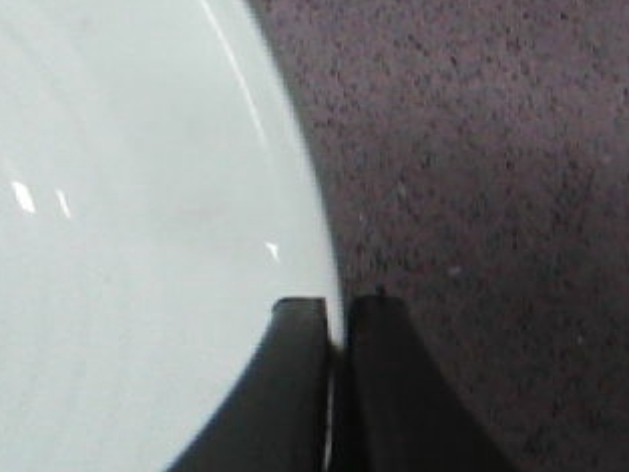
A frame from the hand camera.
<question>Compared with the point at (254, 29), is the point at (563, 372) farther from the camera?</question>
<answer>yes</answer>
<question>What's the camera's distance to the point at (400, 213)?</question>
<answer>Roughly 38.5 centimeters.</answer>
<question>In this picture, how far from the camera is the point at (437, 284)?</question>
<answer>Close to 37.2 centimeters.</answer>
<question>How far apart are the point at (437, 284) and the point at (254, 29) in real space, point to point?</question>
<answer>Roughly 24.7 centimeters.</answer>
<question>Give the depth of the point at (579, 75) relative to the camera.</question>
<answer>The camera is 38.7 centimeters from the point at (579, 75).</answer>
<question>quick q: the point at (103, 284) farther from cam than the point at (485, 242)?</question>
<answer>no</answer>
